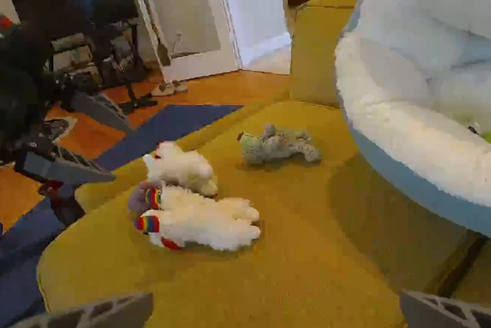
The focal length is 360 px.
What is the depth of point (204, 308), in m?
0.425
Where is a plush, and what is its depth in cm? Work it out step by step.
Location: (277, 144)
Opposite edges: (241, 145), (311, 142)
Size in pixels = √((311 − 241)² + (145 − 142)²) = 70 px
Physical size ≈ 12.0 cm
Depth = focal length × physical size / size in pixels = 360 × 12.0 / 70 = 61.7 cm
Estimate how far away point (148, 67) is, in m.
4.119
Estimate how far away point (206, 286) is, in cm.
44.7
